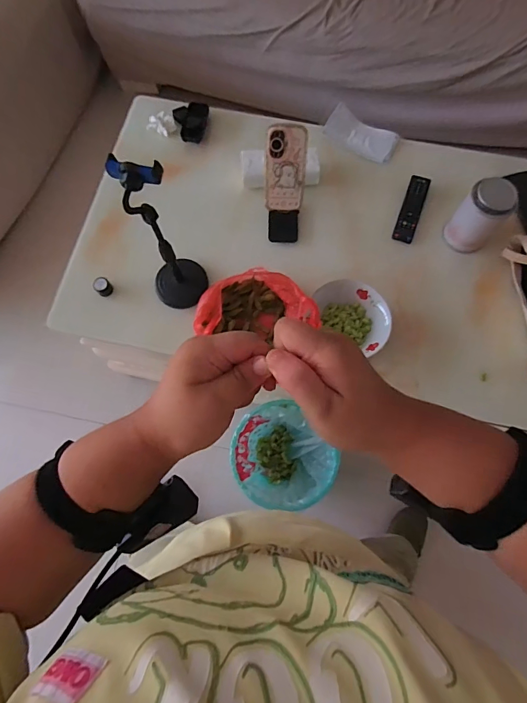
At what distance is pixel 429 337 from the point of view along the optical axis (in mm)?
841

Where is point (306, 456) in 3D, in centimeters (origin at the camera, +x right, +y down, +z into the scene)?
(11.4, 28.3, 106.5)

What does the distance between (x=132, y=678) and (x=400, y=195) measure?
0.954 m

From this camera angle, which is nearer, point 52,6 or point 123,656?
point 123,656

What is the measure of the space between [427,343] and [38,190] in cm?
144.7

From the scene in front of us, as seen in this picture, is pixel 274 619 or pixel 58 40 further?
pixel 58 40

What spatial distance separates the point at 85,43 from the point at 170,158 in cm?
88.5

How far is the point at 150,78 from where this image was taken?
4.719 feet

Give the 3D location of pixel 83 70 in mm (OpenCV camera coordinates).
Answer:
(-652, -1015, 1435)

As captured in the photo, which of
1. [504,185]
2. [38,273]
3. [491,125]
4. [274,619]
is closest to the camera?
[274,619]

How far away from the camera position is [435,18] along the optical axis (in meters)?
1.178

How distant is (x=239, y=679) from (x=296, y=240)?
2.682ft

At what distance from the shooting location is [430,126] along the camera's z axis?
4.444 feet

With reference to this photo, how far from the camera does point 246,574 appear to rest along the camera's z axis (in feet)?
0.869

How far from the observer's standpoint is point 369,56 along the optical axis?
1.253 m

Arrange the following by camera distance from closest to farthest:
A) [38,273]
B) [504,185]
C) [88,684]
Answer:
[88,684] < [504,185] < [38,273]

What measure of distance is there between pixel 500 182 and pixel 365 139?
35.1 centimetres

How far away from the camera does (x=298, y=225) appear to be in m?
0.894

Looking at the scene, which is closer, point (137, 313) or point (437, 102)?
point (137, 313)

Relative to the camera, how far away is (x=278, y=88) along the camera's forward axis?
4.486ft

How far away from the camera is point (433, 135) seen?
4.501ft

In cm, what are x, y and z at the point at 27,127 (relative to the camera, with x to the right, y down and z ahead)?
(-76.9, -73.2, 129.6)

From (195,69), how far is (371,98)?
2.043ft
